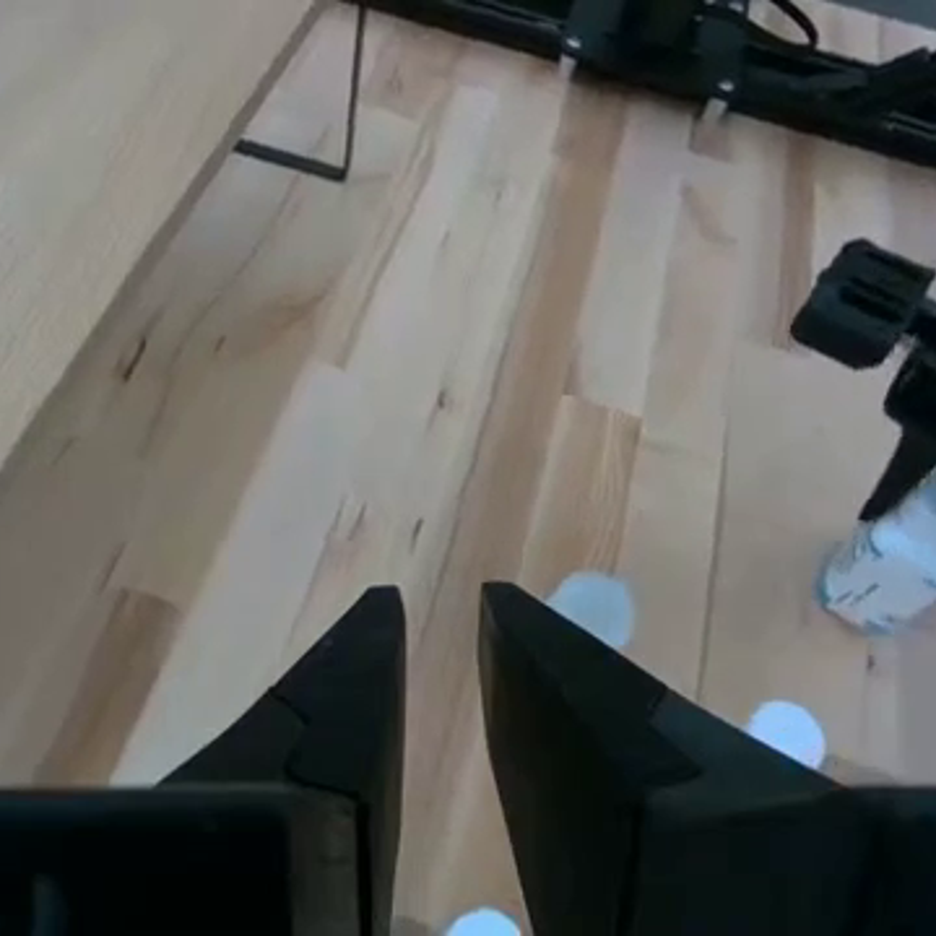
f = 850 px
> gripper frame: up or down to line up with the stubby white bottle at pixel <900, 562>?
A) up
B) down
B)
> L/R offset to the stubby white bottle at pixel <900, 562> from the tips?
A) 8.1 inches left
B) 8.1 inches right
B)
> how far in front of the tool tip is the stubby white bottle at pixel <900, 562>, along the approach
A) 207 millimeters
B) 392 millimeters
A)
